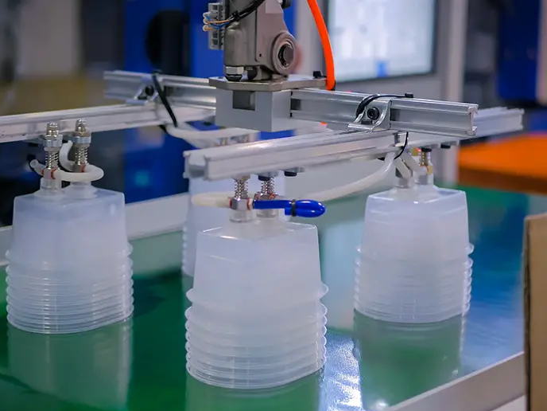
Before the grasp: does the metal spring coupling at (81, 144) fit within a 0.027 m grip aperture?
A: No
B: Yes
Answer: B
So how far away from us is the metal spring coupling at (81, 144) in this picture?
A: 1.3 m
B: 2.3 m
Answer: A
